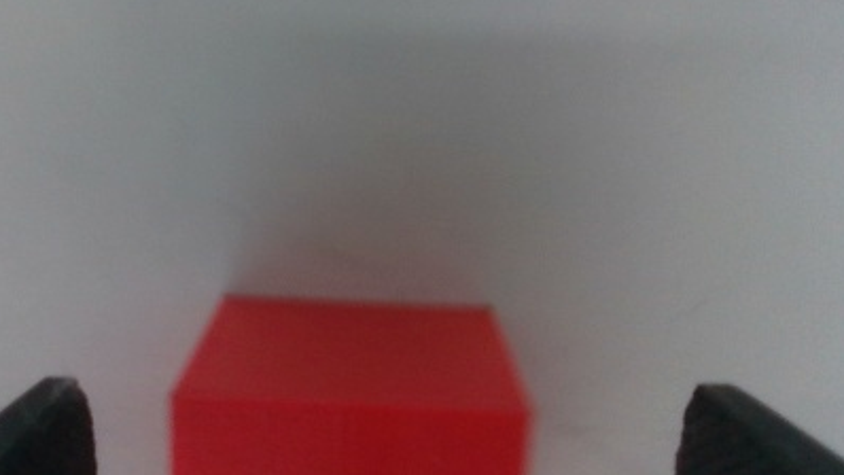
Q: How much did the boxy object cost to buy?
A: I can't tell its price from a photo.
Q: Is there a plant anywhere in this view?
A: No, there isn't.
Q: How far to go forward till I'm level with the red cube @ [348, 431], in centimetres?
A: 2
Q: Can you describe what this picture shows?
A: A red, box-shaped block sits on a plain, pale greyish-white surface, cut off by the bottom edge of the photo. Dark gripper fingertips poke in at the lower left and lower right corners. The picture is slightly blurry, and a soft shadow falls on the surface behind the block.
